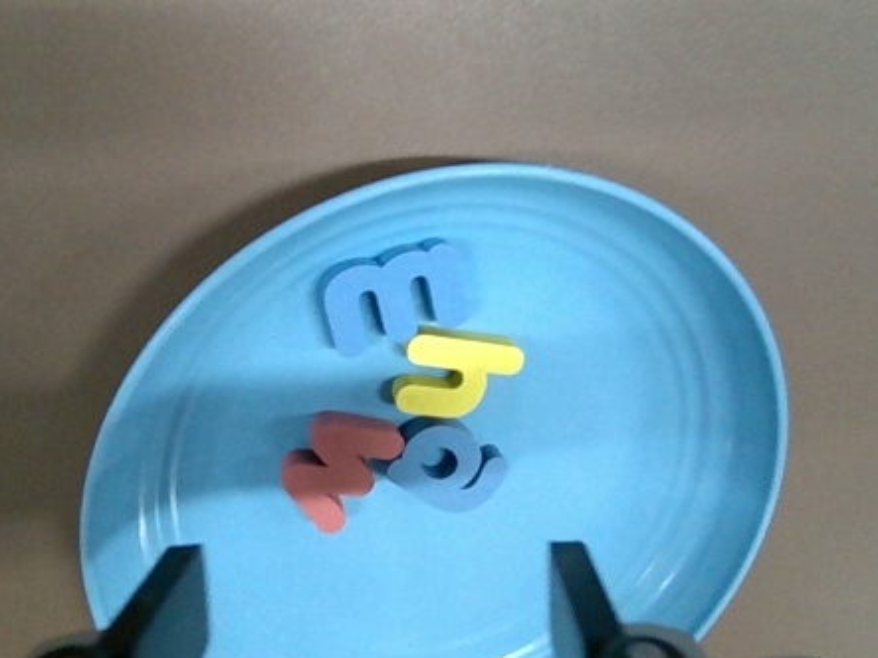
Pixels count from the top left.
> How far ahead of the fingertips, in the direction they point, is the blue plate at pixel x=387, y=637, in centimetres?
Roughly 6.8 cm.
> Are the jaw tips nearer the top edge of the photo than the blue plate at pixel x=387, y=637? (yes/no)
Yes.
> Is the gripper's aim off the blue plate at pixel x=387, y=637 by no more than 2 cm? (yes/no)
No.
